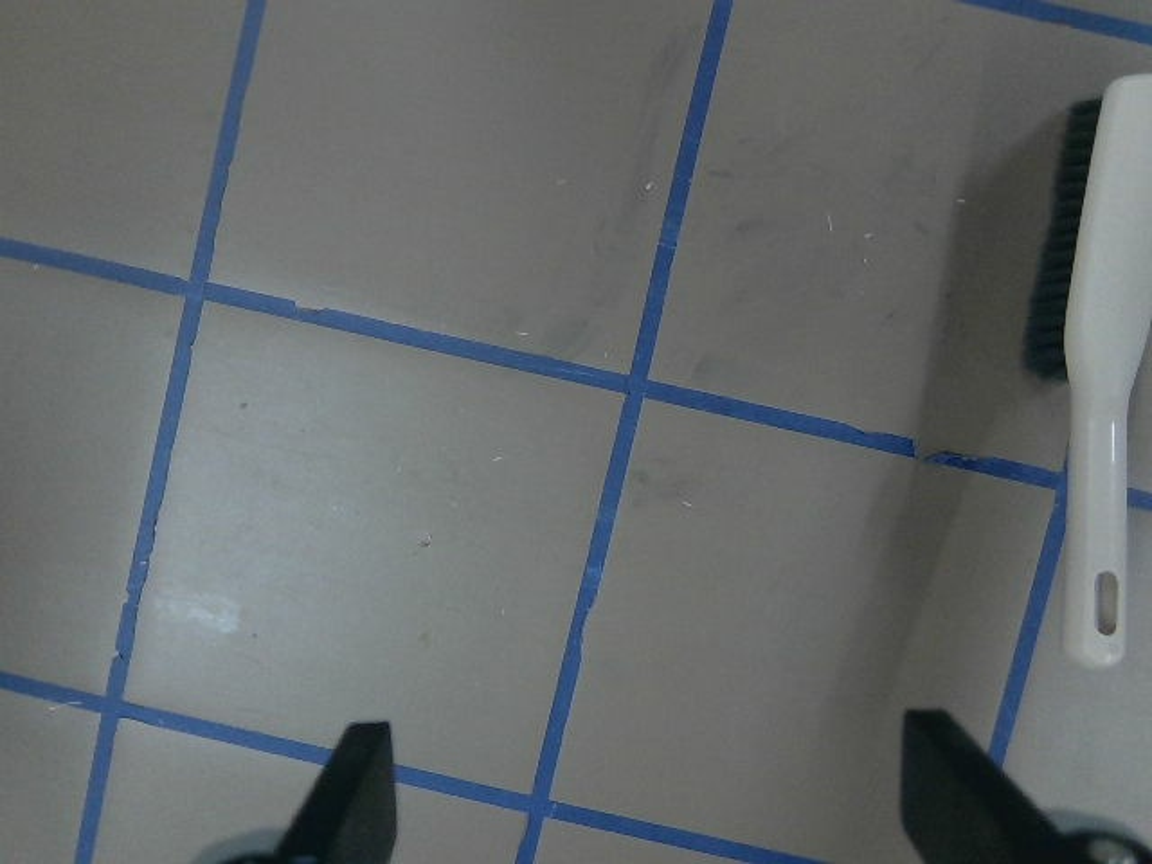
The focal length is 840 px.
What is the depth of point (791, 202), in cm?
44.2
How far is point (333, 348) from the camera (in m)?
0.452
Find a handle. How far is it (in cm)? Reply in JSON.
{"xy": [1093, 548], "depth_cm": 37.0}
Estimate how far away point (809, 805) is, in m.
0.460
